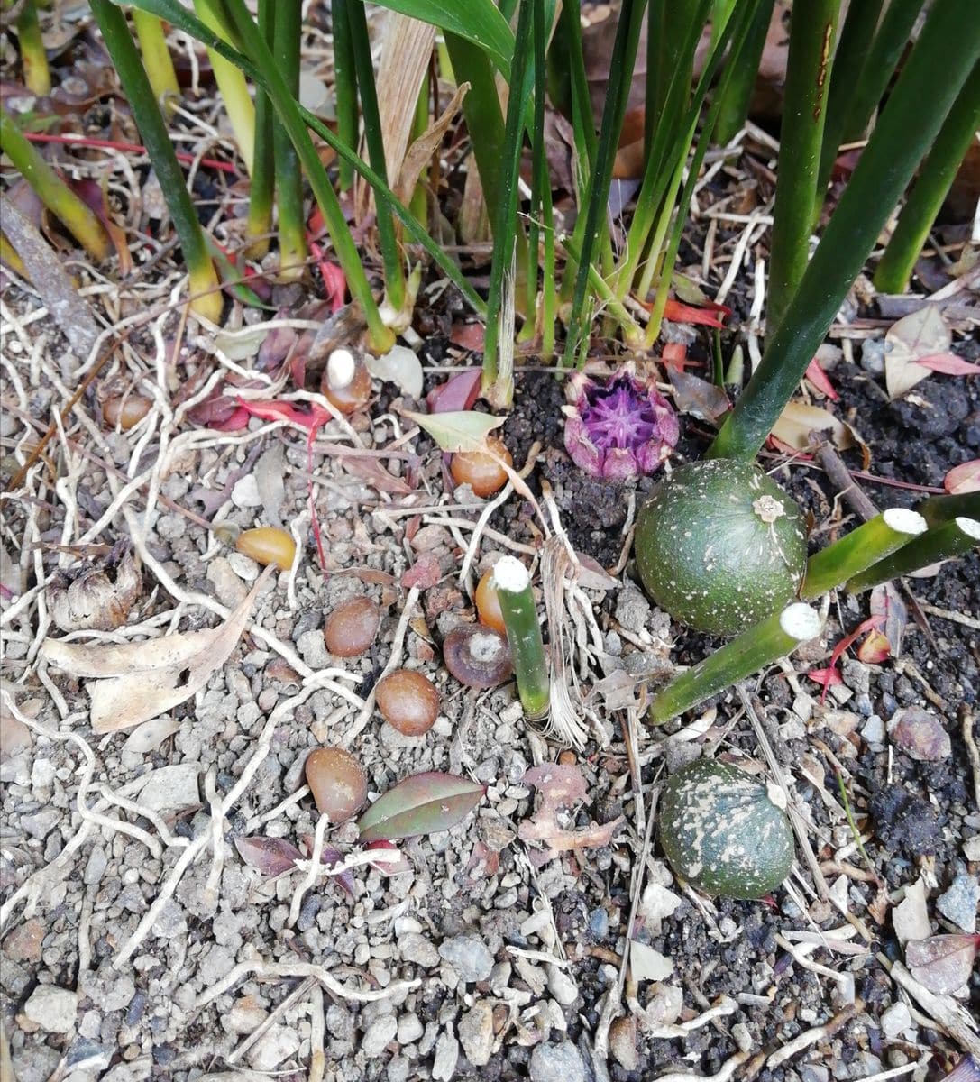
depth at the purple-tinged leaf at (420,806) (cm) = 25
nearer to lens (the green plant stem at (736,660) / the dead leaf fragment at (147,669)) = green plant stem
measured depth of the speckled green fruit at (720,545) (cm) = 25
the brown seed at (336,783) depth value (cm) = 25
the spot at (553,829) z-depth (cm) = 25
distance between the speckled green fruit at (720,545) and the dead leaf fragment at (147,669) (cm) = 11
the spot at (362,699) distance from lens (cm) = 27
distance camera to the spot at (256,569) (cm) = 28
